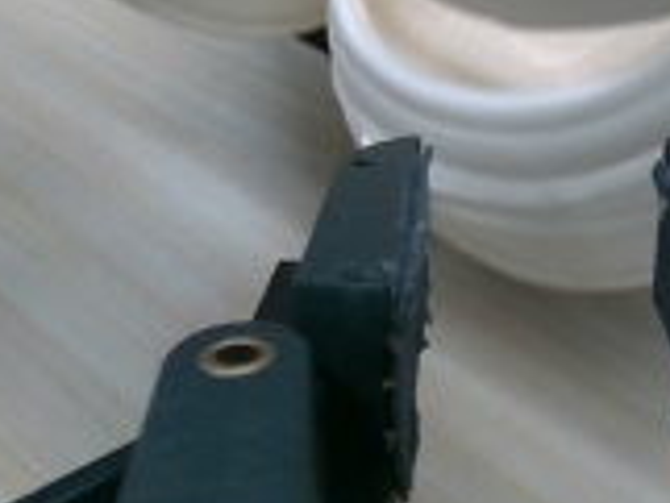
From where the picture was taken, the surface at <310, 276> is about 7.7 centimetres away.
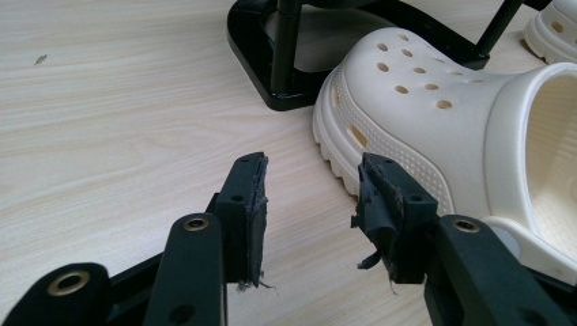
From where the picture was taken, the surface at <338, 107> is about 19.9 centimetres away.
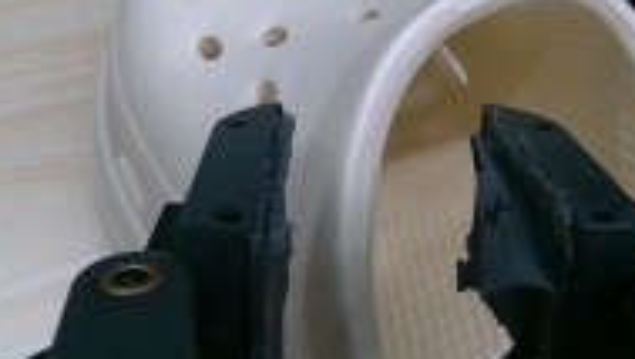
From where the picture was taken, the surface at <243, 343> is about 7.8 centimetres away.
